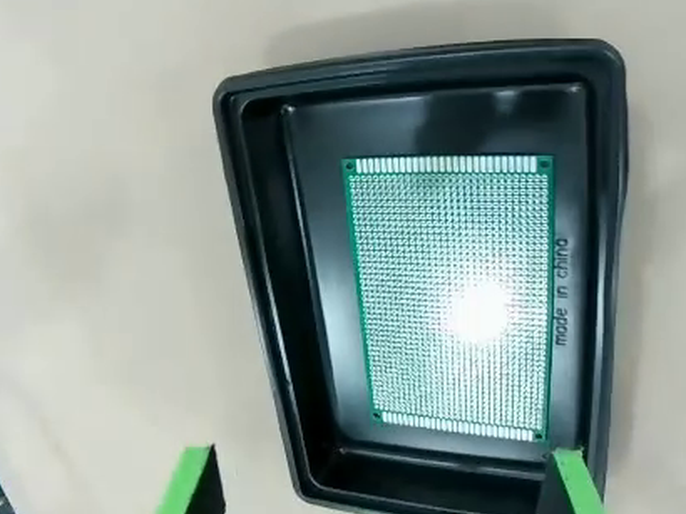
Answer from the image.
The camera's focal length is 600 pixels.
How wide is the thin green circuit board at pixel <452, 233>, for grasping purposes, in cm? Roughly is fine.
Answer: 8 cm
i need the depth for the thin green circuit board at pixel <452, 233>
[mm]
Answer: 222 mm
